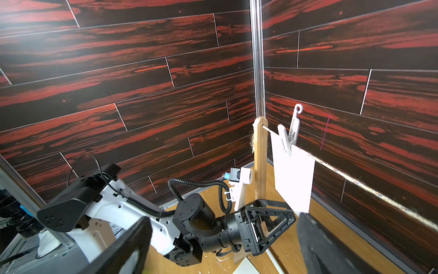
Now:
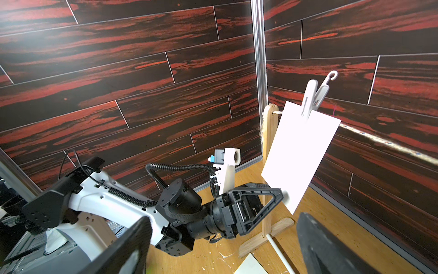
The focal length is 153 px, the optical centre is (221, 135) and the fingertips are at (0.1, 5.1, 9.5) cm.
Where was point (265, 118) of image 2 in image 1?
[255, 129]
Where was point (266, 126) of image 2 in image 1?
[256, 137]
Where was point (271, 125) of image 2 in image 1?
[261, 136]
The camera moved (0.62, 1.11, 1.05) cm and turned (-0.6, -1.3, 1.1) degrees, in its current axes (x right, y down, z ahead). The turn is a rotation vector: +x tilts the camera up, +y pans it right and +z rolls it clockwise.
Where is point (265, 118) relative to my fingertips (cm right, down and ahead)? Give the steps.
Same point in image 1: (255, 129)
Lens distortion: small
With the camera's turn undone = (255, 129) rotated by (0.6, 1.3, -1.1) degrees = (259, 127)
Parallax in y = 127 - 118 = 9 px, too small to triangulate
Depth by eye: about 32.9 cm
Right of the camera: about 9.4 cm
Down from the camera: about -3.5 cm
Offset = (right, down, depth) - fingertips = (9.4, -3.5, 32.9) - (0.1, 5.1, 9.5) = (9.3, -8.6, 23.4) cm
Would closing now pinch that exact spot? no
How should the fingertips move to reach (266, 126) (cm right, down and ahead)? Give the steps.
Same point in image 1: (256, 137)
Lens distortion: small
With the camera's turn undone = (256, 137) rotated by (0.6, 1.3, -1.1) degrees = (260, 135)
Parallax in y = 135 - 126 = 9 px, too small to triangulate
Depth by eye: about 33.1 cm
Right of the camera = (x - centre x) * depth / focal length = (266 - 221) * 33.1 / 153 = 9.7 cm
Down from the camera = (y - centre y) * depth / focal length = (126 - 135) * 33.1 / 153 = -1.9 cm
Offset = (right, down, depth) - fingertips = (9.7, -1.9, 33.1) - (0.1, 5.1, 9.5) = (9.6, -7.0, 23.6) cm
Would closing now pinch that exact spot? no
